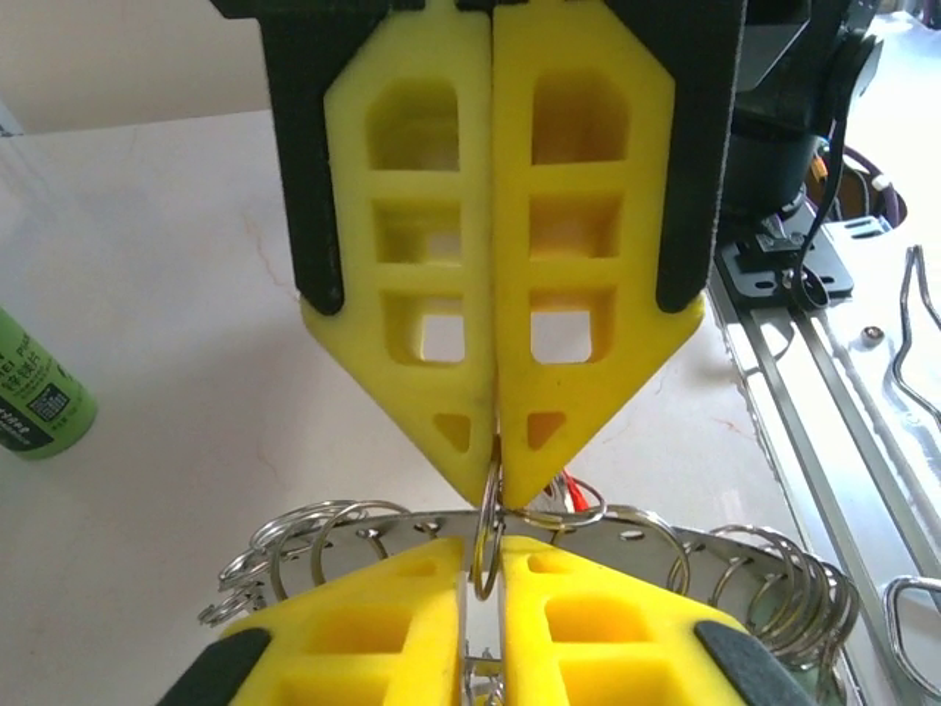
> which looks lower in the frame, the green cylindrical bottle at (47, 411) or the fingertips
the fingertips
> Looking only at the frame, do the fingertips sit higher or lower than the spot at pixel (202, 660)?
higher
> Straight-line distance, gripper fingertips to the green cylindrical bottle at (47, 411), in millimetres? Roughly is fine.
~319 millimeters
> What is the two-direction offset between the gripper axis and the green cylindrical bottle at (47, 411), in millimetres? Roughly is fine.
left by 234 millimeters, down by 92 millimeters
